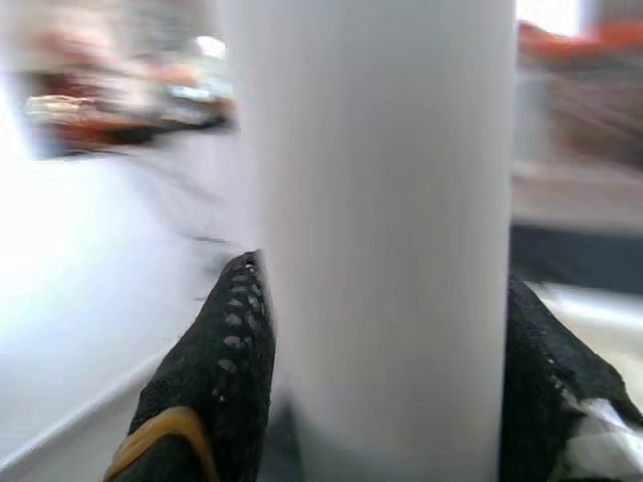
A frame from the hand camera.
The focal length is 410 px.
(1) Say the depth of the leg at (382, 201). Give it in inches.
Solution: roughly 2.1 in
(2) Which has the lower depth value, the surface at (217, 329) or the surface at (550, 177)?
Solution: the surface at (217, 329)
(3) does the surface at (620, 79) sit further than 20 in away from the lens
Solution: yes
